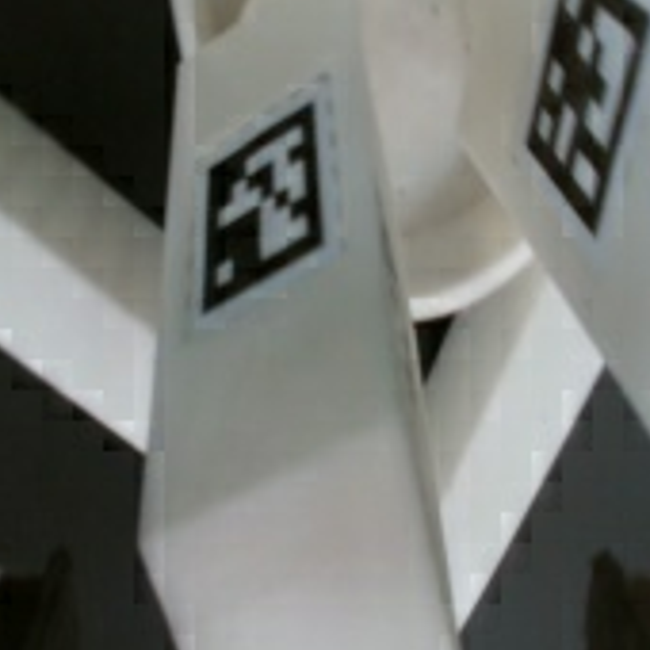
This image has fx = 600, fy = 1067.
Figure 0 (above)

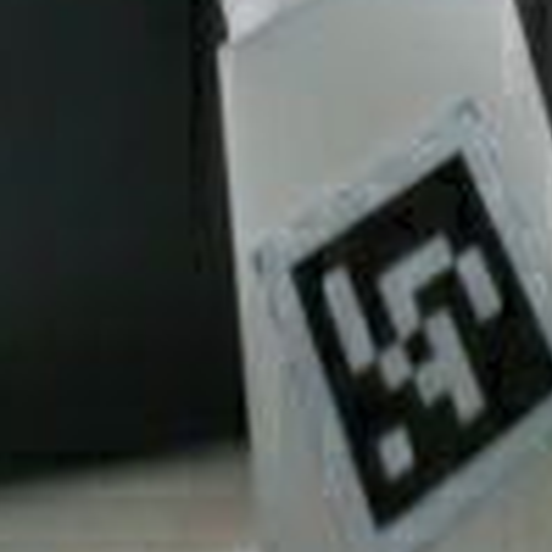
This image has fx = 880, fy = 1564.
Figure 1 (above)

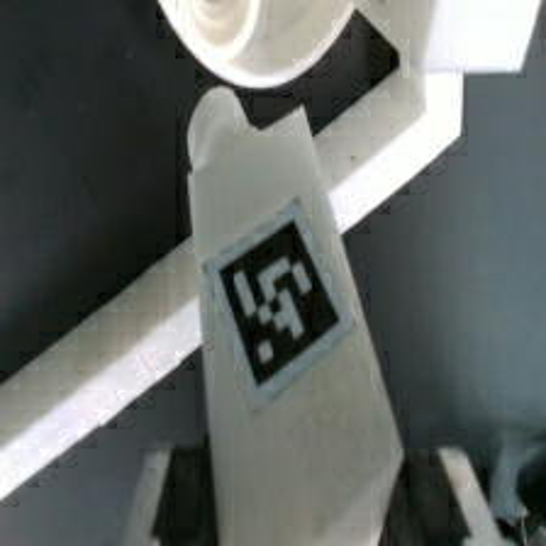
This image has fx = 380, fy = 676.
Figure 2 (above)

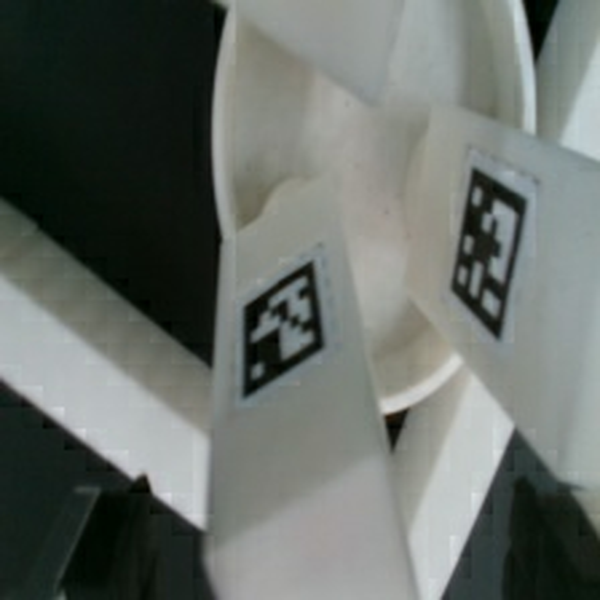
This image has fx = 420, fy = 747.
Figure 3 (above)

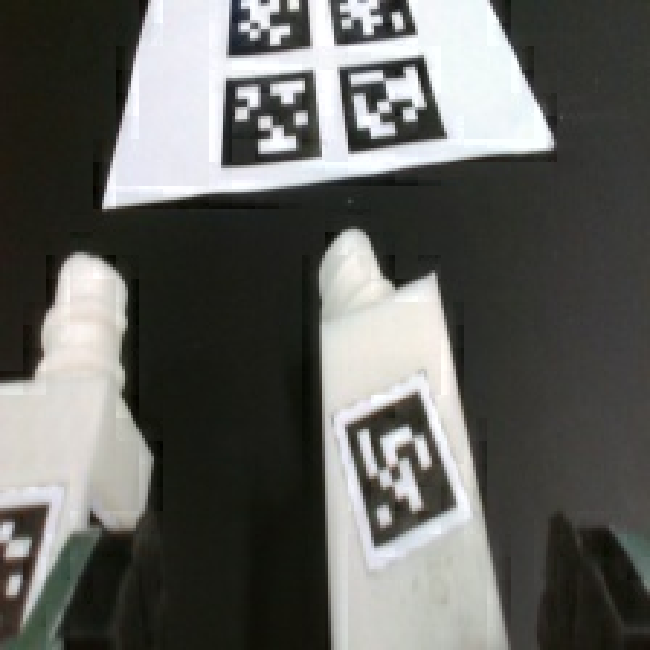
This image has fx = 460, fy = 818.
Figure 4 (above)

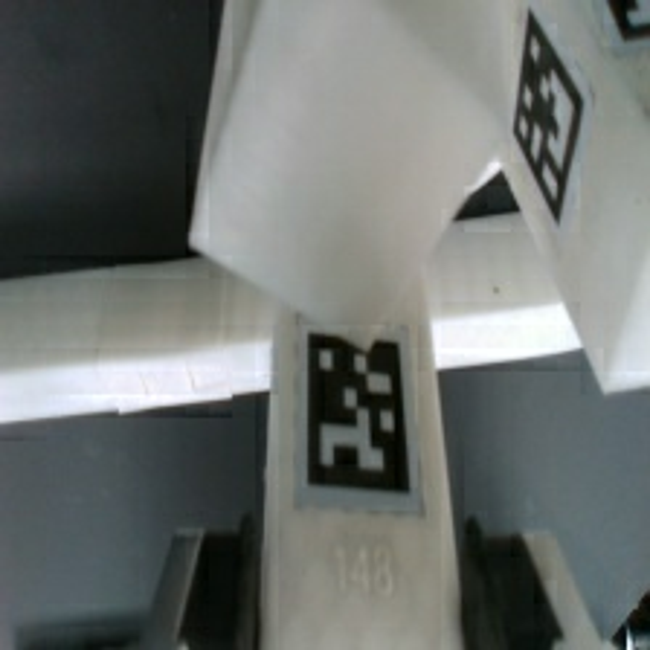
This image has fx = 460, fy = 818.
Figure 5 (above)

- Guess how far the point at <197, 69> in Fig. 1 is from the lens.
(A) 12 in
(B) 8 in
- B
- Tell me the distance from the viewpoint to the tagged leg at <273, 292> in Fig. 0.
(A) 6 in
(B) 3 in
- B
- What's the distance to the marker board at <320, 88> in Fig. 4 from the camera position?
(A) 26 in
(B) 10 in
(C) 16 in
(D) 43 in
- B
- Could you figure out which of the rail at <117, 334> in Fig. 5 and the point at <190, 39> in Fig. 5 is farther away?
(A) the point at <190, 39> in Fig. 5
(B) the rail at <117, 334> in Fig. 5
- B
